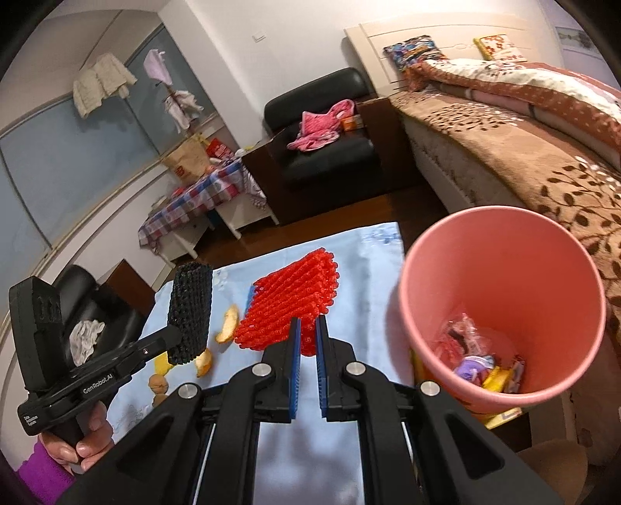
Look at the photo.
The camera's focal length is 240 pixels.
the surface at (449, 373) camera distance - 13 cm
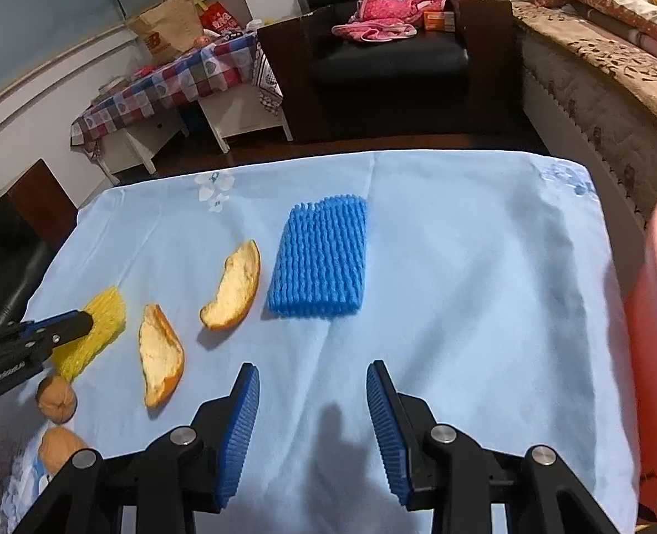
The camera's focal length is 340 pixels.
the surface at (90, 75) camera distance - 148 cm
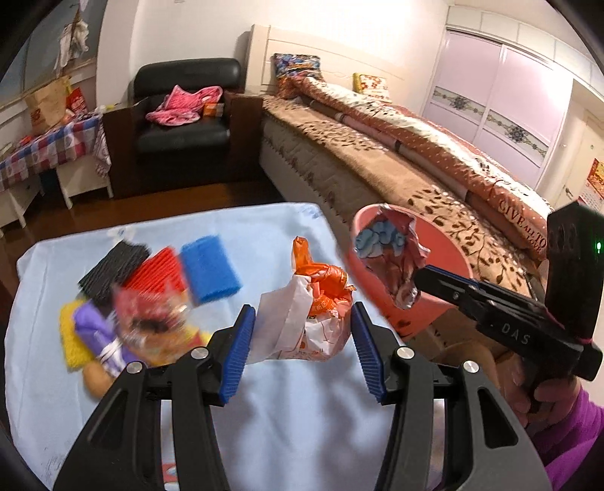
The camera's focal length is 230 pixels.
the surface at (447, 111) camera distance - 208 cm
